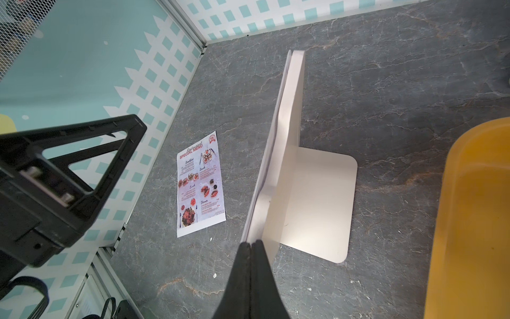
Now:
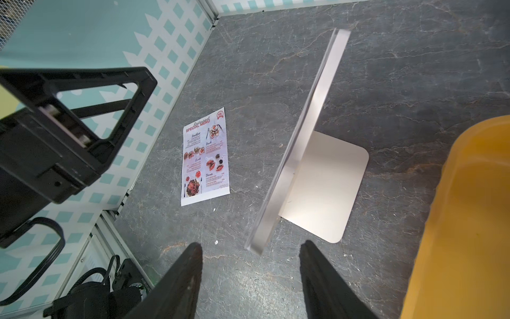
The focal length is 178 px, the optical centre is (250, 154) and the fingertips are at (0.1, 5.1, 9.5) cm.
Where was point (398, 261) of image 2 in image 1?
[410, 285]
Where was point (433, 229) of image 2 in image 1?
[441, 245]
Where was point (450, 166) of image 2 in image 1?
[450, 174]
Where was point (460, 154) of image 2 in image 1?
[459, 161]
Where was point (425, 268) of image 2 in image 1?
[440, 291]
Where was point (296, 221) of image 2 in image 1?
[296, 245]
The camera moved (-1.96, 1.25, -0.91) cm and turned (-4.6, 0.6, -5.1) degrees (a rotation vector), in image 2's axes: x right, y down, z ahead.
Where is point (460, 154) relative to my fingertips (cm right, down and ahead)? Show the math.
In image 1: (459, 161)
Lens distortion: small, but non-square pixels can throw off triangulation
Depth by eye: about 18.3 cm
Right of the camera = (x - centre x) * depth / focal length = (460 - 250) * 18.3 / 178 = 21.6 cm
Down from the camera = (y - centre y) * depth / focal length = (154 - 154) * 18.3 / 178 = 0.0 cm
Offset = (right, down, depth) - fingertips = (21.6, 0.0, 18.3) - (0.1, 5.1, 9.5) = (21.5, -5.1, 8.8) cm
Between the fingers? no
